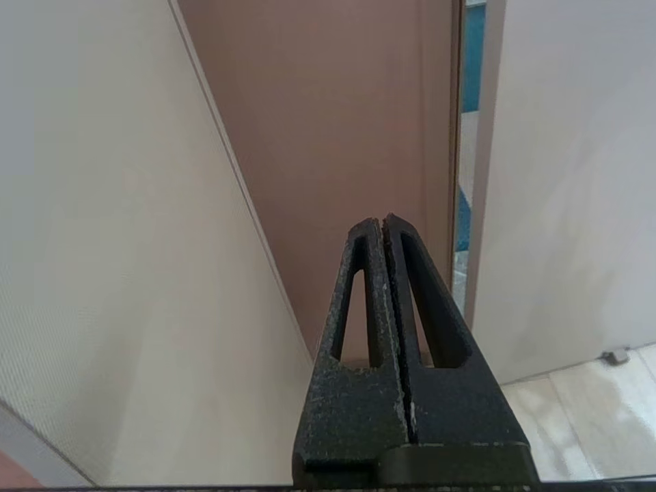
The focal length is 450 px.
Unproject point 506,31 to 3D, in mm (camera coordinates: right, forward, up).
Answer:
(185, 455, 222)

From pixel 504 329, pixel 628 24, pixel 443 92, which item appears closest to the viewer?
pixel 628 24

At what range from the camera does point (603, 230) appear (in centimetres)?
64.2

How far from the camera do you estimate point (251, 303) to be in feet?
1.674

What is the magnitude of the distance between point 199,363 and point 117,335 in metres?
0.111

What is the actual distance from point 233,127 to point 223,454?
17.05 inches

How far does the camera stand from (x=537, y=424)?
0.863m

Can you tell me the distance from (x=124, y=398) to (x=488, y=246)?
0.540 m

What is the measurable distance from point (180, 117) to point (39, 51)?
0.175 m

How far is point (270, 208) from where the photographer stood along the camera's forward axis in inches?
28.65

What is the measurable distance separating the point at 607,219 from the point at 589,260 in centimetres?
8.4

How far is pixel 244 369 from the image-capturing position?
44.3 centimetres

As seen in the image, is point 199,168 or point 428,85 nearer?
point 199,168

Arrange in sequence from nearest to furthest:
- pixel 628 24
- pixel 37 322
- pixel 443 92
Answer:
pixel 37 322 → pixel 628 24 → pixel 443 92

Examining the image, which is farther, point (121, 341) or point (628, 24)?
point (628, 24)

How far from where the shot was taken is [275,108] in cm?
61.7

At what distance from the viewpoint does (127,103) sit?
29.5cm

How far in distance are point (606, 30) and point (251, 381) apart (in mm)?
524

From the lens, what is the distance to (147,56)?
13.51 inches

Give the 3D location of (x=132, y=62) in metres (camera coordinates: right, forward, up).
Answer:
(-0.135, 0.313, 0.127)

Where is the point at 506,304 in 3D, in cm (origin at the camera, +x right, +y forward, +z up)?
(30.0, 73.3, -9.8)

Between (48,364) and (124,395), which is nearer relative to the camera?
(48,364)

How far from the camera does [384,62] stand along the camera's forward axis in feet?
1.937
